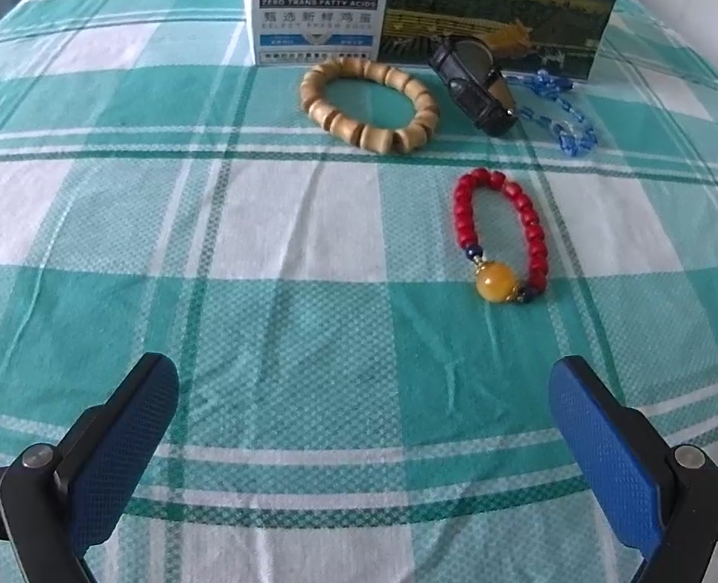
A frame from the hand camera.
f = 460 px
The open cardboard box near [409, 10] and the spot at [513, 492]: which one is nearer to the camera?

spot at [513, 492]

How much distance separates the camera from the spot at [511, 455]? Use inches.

6.1

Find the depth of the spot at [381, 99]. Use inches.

10.5

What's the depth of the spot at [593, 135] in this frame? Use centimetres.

26.8

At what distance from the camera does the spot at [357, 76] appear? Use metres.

0.274

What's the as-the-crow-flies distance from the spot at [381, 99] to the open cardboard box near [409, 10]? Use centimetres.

6.5

